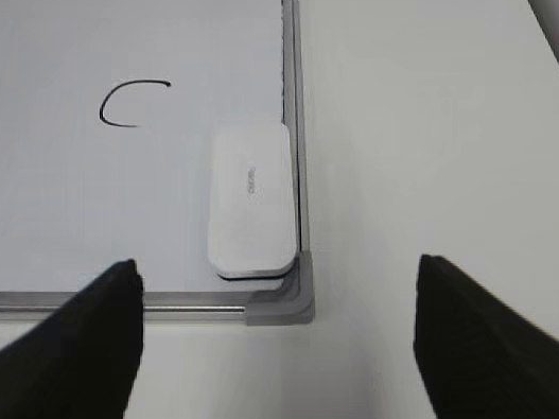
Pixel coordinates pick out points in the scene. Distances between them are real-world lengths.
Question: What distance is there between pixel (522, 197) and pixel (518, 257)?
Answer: The actual distance between pixel (522, 197) and pixel (518, 257) is close to 55 mm.

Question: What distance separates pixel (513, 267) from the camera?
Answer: The depth of pixel (513, 267) is 369 mm.

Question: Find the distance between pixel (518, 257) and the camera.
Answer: The camera is separated from pixel (518, 257) by 374 mm.

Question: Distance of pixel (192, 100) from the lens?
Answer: Along the camera's viewing axis, pixel (192, 100) is 455 mm out.

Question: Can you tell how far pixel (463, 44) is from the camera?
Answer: The photo places pixel (463, 44) at a depth of 507 mm.

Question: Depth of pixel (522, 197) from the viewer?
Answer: The depth at pixel (522, 197) is 403 mm.

